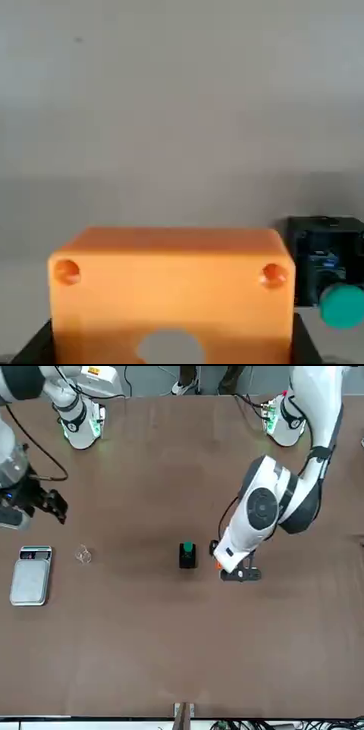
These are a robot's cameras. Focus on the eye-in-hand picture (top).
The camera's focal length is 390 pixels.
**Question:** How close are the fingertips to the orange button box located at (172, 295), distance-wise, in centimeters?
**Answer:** 4.2 centimetres.

